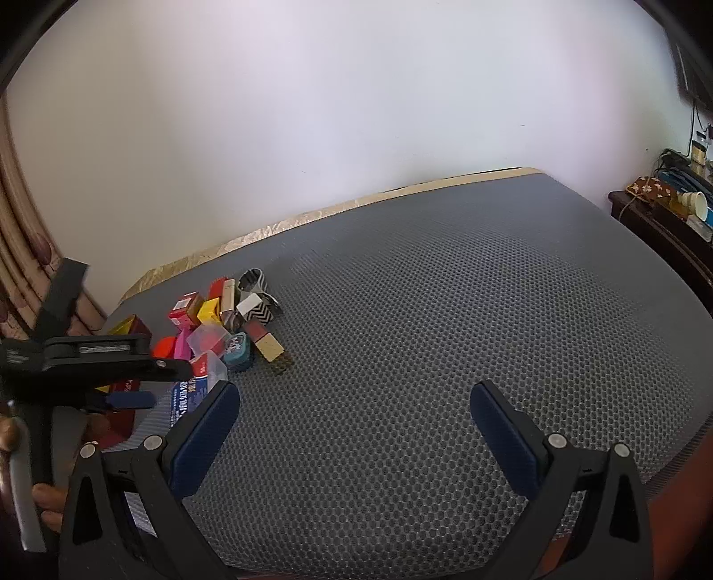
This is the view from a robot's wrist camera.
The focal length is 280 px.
Estimate the distance between the camera and the spot at <392, 314>. Roughly is fine. Answer in a sentence. Answer: The estimated depth of the spot at <392, 314> from the camera is 26cm.
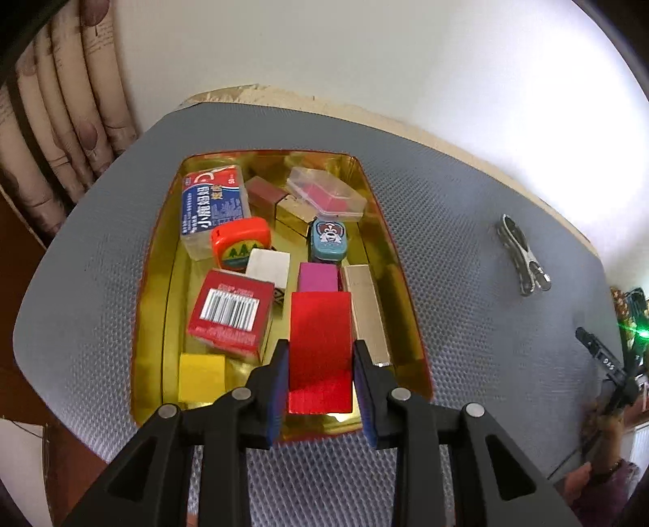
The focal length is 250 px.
Estimate the distance between the camera and the spot at <445, 285>. Roughly is fine. Answer in a sentence. Answer: The estimated depth of the spot at <445, 285> from the camera is 24cm.
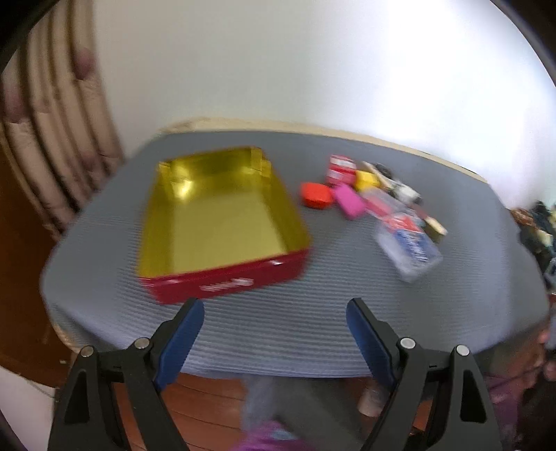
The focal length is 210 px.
Estimate the distance between the camera and the spot at <206, 289>. Roughly is fine. Answer in a sentence. Answer: The estimated depth of the spot at <206, 289> from the camera is 24cm.
